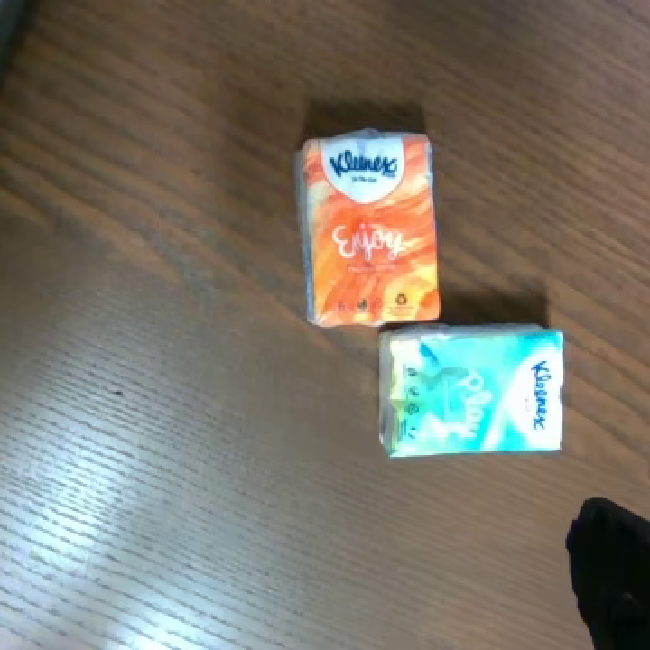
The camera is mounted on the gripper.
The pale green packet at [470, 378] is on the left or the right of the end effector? I'd say right.
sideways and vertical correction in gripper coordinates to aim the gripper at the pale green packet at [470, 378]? To center the pale green packet at [470, 378] on the tool axis, the gripper moves 0.079 m to the right and 0.050 m down.
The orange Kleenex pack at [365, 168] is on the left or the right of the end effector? I'd say right.
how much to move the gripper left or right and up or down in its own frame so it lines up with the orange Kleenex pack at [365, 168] It's 0.036 m to the right and 0.027 m up in the gripper's frame.
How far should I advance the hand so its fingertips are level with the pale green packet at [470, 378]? Still 0.133 m.
